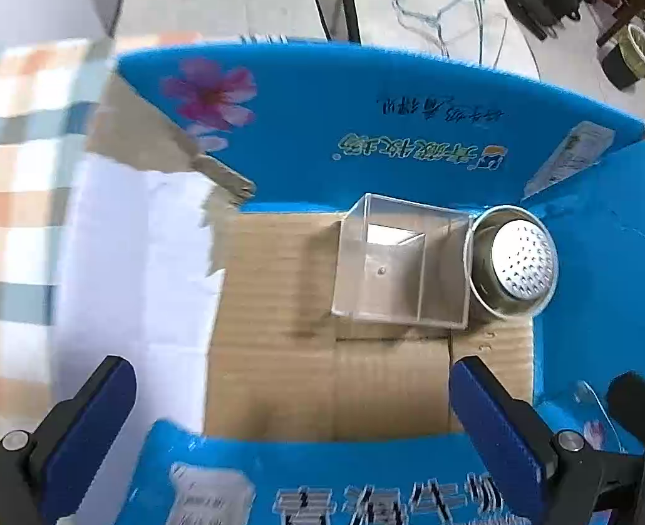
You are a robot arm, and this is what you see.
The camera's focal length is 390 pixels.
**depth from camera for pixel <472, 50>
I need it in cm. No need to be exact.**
67

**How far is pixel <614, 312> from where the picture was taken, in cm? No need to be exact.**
23

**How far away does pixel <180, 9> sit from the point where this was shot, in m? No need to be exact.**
0.62

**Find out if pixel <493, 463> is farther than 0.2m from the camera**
no

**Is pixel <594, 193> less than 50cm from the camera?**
yes

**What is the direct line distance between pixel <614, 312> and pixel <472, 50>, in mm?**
655

